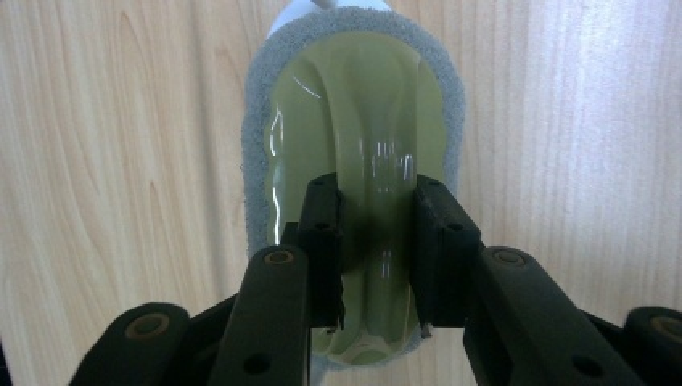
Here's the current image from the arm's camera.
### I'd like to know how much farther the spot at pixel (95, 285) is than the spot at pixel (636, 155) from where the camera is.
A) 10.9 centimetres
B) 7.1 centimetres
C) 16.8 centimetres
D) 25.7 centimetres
A

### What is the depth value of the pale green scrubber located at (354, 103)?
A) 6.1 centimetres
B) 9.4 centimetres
B

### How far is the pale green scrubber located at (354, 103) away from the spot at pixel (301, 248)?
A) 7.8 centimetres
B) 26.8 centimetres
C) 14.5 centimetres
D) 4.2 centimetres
D

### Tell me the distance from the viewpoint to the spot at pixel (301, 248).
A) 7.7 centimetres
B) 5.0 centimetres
A

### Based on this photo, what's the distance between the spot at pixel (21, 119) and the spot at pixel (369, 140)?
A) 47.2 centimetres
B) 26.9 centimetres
B

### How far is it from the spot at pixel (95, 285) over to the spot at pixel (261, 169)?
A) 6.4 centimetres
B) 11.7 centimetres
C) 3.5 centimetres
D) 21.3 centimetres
D

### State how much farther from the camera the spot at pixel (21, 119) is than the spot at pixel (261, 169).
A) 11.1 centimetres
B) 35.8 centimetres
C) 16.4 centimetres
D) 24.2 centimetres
A

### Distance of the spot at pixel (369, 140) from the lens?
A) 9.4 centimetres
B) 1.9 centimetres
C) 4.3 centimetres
A

